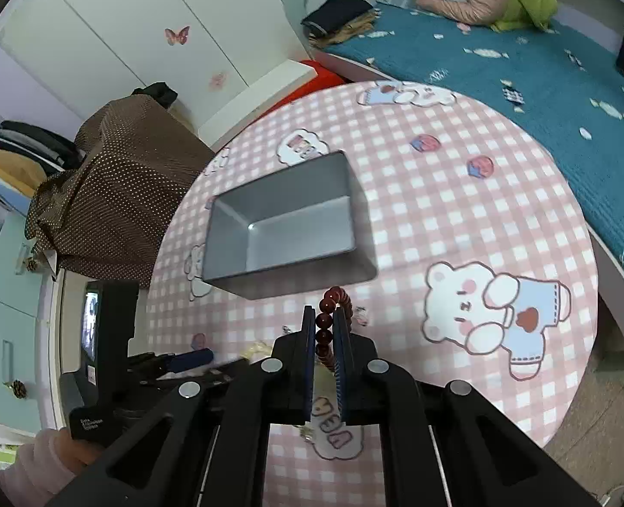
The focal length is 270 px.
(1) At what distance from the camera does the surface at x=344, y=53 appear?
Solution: 90.1 cm
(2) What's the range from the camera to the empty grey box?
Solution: 29.3 cm
